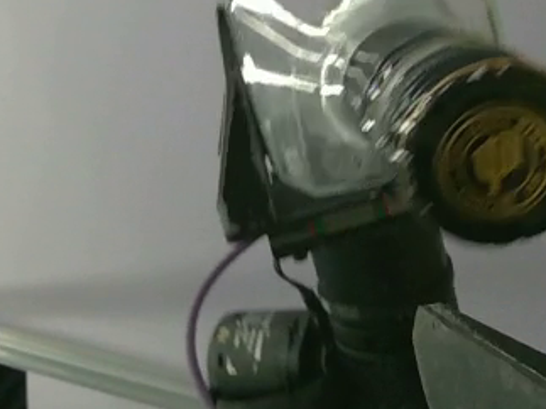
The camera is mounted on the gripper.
> Which is at less depth: the spot at pixel column 242, row 119 or the spot at pixel column 342, row 374?
(1) the spot at pixel column 242, row 119 (2) the spot at pixel column 342, row 374
(1) the spot at pixel column 242, row 119
> How far does the spot at pixel column 73, row 95 lie from the point of view of this shot?
(1) 36.1 centimetres (2) 73.3 centimetres
(2) 73.3 centimetres
> Compute the depth of the spot at pixel column 360, row 389 in camera coordinates.
(1) 33.8 centimetres (2) 3.7 centimetres (3) 16.2 centimetres (4) 7.8 centimetres
(1) 33.8 centimetres
> Which one is closer up, the spot at pixel column 501, row 107 or the spot at pixel column 497, row 274?
(1) the spot at pixel column 497, row 274 (2) the spot at pixel column 501, row 107
(2) the spot at pixel column 501, row 107
> Depth to the spot at pixel column 5, row 245, please.
(1) 38.9 centimetres (2) 8.3 centimetres (3) 84.3 centimetres (4) 18.0 centimetres
(3) 84.3 centimetres
> what is distance between the spot at pixel column 5, row 245 and the spot at pixel column 73, row 95
(1) 11.5 centimetres (2) 22.2 centimetres
(2) 22.2 centimetres
> How far is the spot at pixel column 360, row 389 to the spot at pixel column 242, row 119?
(1) 7.6 centimetres (2) 14.3 centimetres
(2) 14.3 centimetres
